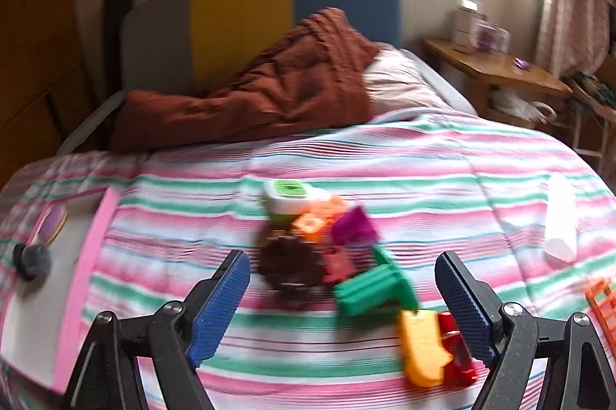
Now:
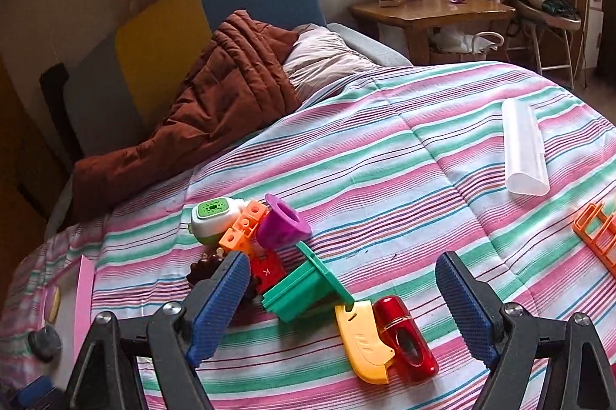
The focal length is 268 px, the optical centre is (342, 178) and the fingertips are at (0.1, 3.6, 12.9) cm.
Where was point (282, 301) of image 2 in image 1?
[359, 294]
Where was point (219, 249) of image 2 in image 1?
[294, 230]
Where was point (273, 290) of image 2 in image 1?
[350, 283]
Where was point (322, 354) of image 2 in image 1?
[376, 352]
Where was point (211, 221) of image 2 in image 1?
[287, 200]
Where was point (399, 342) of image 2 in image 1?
[455, 351]
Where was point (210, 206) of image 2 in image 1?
[288, 186]
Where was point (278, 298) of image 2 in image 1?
[355, 290]
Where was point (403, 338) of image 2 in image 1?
[458, 347]
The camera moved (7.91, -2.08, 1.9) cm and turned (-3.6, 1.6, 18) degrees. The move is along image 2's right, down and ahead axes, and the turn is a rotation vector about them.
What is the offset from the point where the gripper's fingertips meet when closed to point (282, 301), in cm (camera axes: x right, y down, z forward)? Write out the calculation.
In image 1: (359, 294)
Lens distortion: too large to triangulate
Depth ≈ 18.6 cm
Right of the camera ≈ -4.6 cm
Down from the camera ≈ 9.4 cm
Offset = (right, down, depth) - fingertips = (-4.6, 9.4, 18.6) - (0.1, 3.6, 12.9) = (-4.7, 5.8, 5.7) cm
Between the fingers? no
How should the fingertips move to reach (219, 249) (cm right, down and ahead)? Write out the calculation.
In image 1: (294, 230)
Lens distortion: too large to triangulate
Depth ≈ 21.7 cm
Right of the camera ≈ -11.1 cm
Down from the camera ≈ 6.4 cm
Offset = (right, down, depth) - fingertips = (-11.1, 6.4, 21.7) - (0.1, 3.6, 12.9) = (-11.2, 2.8, 8.8) cm
Between the fingers? no
